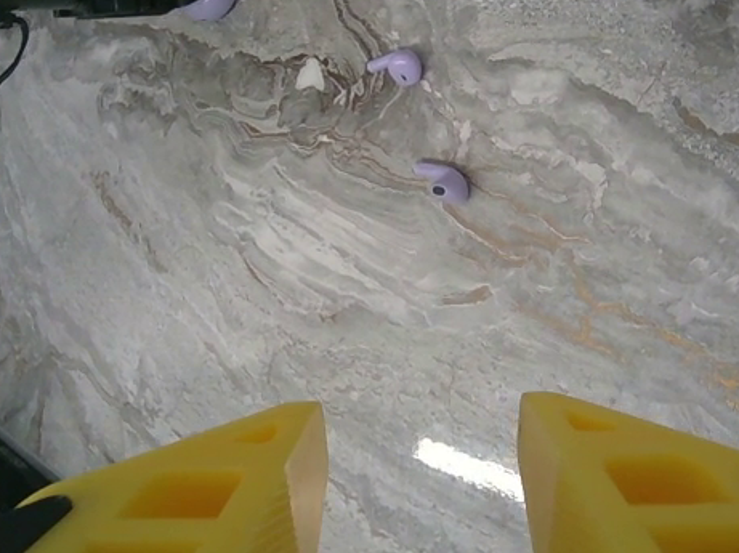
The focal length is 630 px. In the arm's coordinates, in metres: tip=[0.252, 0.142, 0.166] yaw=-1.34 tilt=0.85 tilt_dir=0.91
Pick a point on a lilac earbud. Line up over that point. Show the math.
Lilac earbud: at (399, 63)
Going straight down, the gripper lands at: (679, 352)
Offset right in the picture ≈ -0.106 m
Offset up in the picture ≈ 0.127 m
Picture right, in the arm's axes = (cos(yaw), sin(yaw)) = (cos(-1.34), sin(-1.34)) = (0.229, -0.973)
Picture up, in the arm's axes = (-sin(yaw), cos(yaw)) = (0.973, 0.229)
Move = offset right · picture right + offset up · picture up = -0.106 · (0.229, -0.973) + 0.127 · (0.973, 0.229) = (0.099, 0.132) m
Target = tip + move = (0.252, 0.142) + (0.099, 0.132) = (0.351, 0.274) m
Distance to move = √(0.099² + 0.132²) = 0.165 m
Lined up to begin with (within 0.02 m)? 0.165 ≥ 0.02, so no
